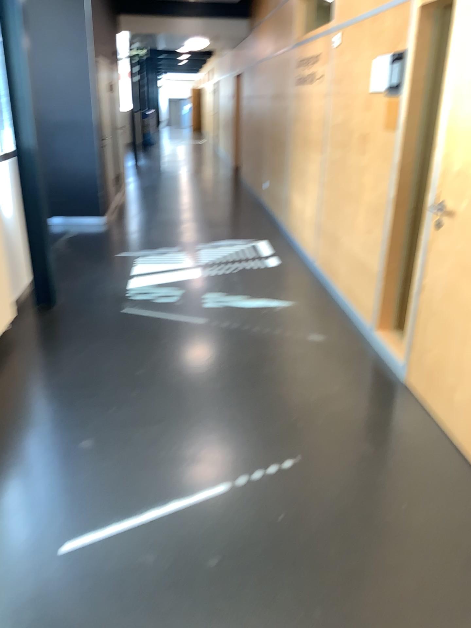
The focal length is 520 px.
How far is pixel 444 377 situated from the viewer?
2627 millimetres

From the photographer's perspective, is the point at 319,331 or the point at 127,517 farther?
the point at 319,331

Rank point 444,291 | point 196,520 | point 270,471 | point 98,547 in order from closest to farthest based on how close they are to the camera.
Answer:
point 98,547, point 196,520, point 270,471, point 444,291

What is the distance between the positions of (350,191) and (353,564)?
2.79 meters

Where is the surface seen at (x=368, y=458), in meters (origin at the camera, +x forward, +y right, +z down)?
(2.39, 0.61, 0.69)

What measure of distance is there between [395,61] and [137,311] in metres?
2.37

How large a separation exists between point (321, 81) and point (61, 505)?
156 inches

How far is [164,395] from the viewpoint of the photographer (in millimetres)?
2852

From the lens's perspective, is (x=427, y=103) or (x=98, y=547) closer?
(x=98, y=547)

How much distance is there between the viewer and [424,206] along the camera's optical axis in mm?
2791

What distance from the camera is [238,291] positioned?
14.3ft

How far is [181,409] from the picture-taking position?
2.73m

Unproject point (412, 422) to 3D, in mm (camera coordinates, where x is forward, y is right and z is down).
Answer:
(2682, 909, 588)

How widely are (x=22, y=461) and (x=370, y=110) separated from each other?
10.1 feet

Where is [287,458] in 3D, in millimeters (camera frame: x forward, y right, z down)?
(2371, 238, 686)

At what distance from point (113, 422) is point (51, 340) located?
104cm

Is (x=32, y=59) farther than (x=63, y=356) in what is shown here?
Yes

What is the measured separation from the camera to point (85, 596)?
5.56ft

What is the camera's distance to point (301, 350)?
132 inches

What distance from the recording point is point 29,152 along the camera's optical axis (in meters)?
3.68

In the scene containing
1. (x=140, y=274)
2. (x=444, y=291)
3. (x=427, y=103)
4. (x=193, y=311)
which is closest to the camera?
(x=444, y=291)

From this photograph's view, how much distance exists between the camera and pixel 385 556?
1.89 metres

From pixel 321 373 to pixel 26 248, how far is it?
2.24 m
